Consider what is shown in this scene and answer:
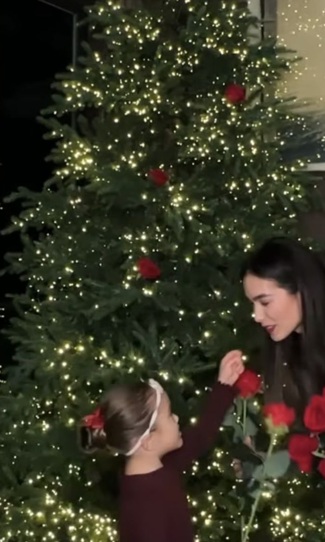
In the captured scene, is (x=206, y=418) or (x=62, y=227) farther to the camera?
(x=62, y=227)

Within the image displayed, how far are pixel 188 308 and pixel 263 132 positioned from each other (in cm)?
74

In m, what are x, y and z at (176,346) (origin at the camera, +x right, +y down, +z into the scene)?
(0.05, 0.26, 2.69)

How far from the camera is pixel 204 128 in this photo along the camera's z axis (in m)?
2.86

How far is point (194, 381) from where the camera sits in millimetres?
2832

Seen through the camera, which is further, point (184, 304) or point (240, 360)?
point (184, 304)

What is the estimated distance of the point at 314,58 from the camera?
3.51 metres

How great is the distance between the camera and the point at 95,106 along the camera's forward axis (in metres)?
2.96

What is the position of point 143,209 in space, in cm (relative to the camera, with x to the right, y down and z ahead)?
(-7, -23, 287)

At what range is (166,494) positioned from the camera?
175 centimetres

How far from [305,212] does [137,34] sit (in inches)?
42.0

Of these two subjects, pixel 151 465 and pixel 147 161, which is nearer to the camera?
pixel 151 465

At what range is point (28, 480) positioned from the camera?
282cm

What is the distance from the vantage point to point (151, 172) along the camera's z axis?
275 cm

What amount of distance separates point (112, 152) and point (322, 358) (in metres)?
1.43

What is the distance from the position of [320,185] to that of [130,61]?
3.63 feet

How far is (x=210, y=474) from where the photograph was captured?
9.42 feet

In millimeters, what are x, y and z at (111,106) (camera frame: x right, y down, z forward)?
(-190, -611, 2897)

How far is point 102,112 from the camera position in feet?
9.90

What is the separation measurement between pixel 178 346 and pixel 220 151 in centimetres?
74

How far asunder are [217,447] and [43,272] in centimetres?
90
